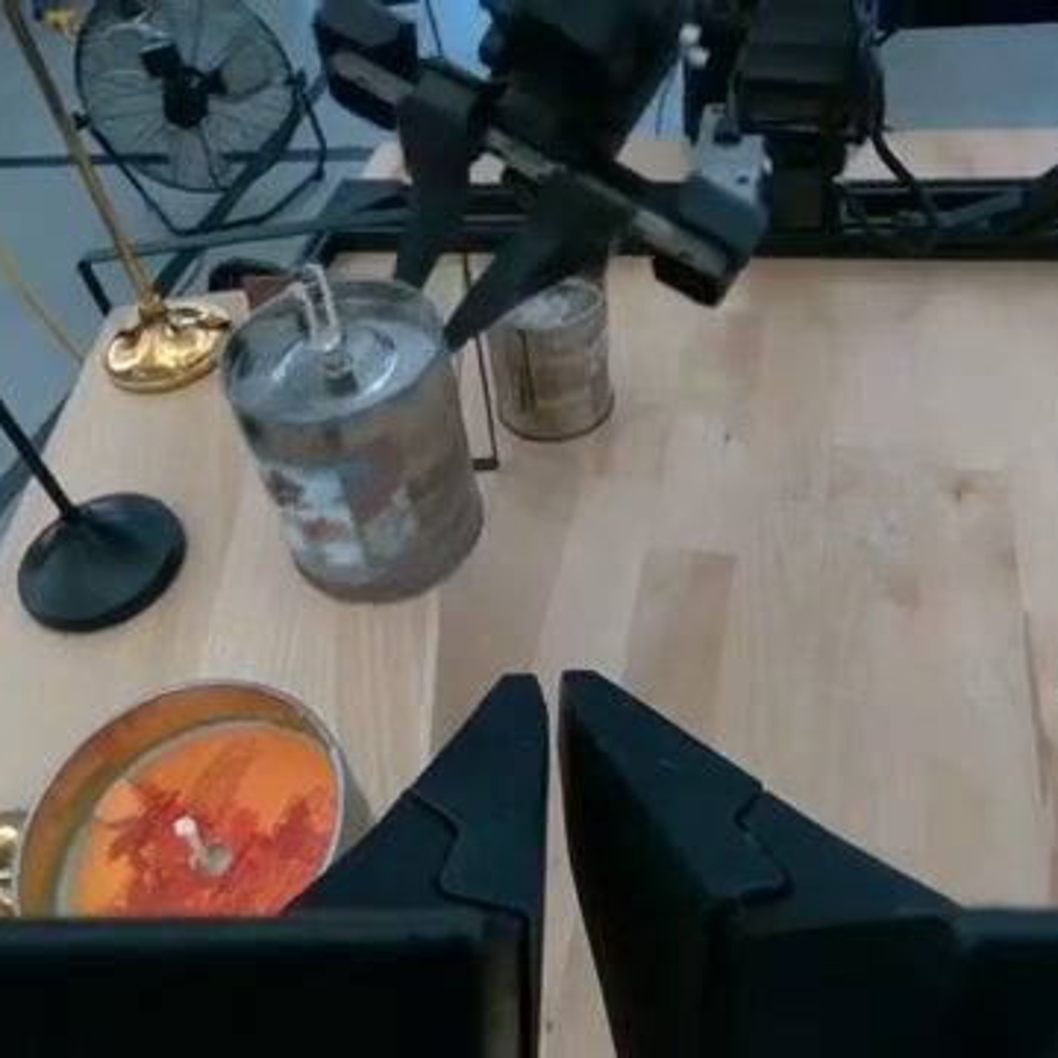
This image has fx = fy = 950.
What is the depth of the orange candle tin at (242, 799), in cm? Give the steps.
Real size ≈ 7.5 cm
Opposite edges: (42, 799), (362, 799)
Apparent size = 362 - 42 = 320 px
Distance = focal length * real size / apparent size = 950 * 7.5 / 320 = 22.3 cm
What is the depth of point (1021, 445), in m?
0.55
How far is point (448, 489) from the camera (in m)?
0.34
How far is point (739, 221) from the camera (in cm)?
33.4
